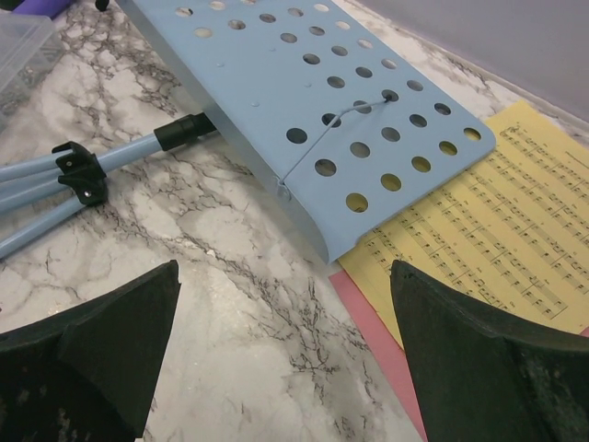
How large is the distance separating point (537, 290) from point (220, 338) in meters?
0.265

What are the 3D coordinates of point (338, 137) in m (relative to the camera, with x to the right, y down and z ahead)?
(0.039, -0.081, 0.342)

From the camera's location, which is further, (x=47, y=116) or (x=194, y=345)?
(x=47, y=116)

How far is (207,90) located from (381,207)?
0.638 feet

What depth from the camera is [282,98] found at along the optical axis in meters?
0.356

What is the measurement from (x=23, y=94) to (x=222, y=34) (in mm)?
268

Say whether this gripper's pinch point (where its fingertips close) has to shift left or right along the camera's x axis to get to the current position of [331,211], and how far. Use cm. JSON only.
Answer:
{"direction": "right", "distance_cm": 3.4}

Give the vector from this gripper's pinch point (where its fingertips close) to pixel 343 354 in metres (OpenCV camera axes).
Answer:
(0.042, 0.081, 0.129)

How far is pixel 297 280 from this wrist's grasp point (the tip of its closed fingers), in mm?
165

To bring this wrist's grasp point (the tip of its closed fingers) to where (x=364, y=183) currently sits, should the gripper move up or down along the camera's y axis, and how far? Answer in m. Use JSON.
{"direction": "up", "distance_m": 0.055}

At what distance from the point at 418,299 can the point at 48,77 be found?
554mm

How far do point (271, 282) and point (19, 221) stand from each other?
10.28 inches

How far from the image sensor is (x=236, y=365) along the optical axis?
0.277 meters

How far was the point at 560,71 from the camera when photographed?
397 millimetres

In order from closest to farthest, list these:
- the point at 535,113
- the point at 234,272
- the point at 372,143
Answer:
the point at 234,272, the point at 372,143, the point at 535,113

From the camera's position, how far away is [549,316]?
28.7 cm

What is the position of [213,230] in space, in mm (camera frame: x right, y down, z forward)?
(-78, 7, 340)

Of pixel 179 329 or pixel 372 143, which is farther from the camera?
pixel 372 143

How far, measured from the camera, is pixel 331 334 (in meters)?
0.286

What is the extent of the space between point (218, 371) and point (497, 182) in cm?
31.4

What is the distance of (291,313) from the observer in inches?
11.66

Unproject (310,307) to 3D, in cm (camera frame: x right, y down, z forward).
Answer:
(1.1, 6.9, 29.9)

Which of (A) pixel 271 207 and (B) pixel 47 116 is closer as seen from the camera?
(A) pixel 271 207

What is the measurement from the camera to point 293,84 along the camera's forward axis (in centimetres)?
37.0

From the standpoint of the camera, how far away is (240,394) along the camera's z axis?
10.46 inches

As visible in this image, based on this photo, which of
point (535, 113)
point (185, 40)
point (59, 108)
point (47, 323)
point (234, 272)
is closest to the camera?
point (47, 323)

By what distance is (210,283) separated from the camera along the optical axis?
31.2 centimetres
